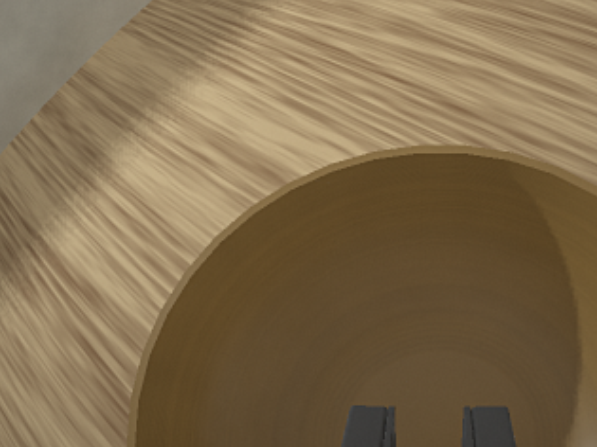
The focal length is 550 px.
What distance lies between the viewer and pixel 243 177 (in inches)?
10.28

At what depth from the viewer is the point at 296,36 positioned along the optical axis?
0.301 m

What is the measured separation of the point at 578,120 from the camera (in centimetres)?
21.6

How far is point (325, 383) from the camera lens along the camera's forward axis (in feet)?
0.634

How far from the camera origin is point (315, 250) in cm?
18.7

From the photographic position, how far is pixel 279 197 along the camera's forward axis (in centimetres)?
17.1

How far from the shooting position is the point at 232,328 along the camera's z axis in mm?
182
